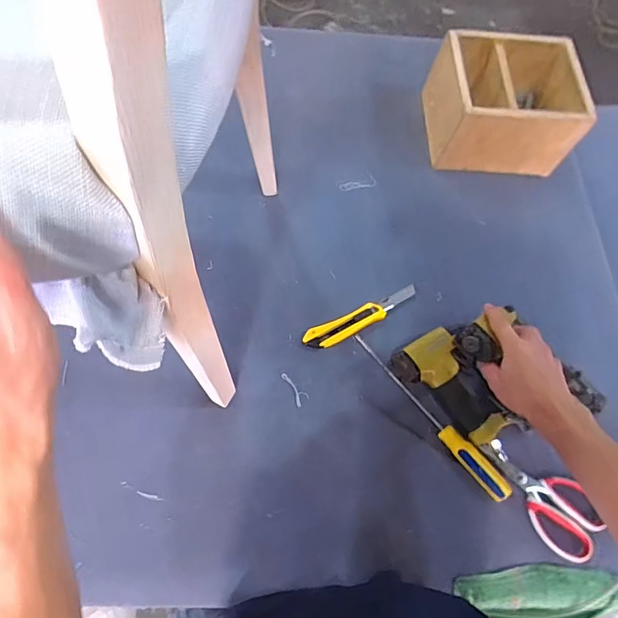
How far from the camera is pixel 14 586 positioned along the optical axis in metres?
0.23

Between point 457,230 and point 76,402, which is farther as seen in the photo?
point 457,230

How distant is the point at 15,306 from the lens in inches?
7.87

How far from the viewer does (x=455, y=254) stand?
812 mm

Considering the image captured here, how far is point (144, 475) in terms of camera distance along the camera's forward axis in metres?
0.58

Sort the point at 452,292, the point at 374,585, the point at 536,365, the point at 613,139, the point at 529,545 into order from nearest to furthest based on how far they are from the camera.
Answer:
1. the point at 374,585
2. the point at 536,365
3. the point at 529,545
4. the point at 452,292
5. the point at 613,139

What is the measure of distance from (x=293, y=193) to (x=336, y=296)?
0.20 m

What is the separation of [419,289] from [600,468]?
1.234 ft

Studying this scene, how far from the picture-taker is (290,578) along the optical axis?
0.56 metres

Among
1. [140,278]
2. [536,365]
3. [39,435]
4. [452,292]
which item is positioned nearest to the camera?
[39,435]

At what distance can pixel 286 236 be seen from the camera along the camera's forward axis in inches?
30.18

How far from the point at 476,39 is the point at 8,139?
2.724ft

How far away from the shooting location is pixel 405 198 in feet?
2.77

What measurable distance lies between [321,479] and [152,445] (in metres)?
0.24

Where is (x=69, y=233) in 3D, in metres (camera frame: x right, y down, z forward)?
(-0.144, -0.046, 0.262)

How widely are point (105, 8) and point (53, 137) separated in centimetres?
9.2

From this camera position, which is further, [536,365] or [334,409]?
[334,409]

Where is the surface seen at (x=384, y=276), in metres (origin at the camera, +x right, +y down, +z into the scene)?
(0.123, -0.054, 0.777)

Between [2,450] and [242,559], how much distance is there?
1.432 feet

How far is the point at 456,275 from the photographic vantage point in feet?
2.61

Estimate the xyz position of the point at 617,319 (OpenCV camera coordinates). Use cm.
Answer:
(49.0, 1.8, 78.0)

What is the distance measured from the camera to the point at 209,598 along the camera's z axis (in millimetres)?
542
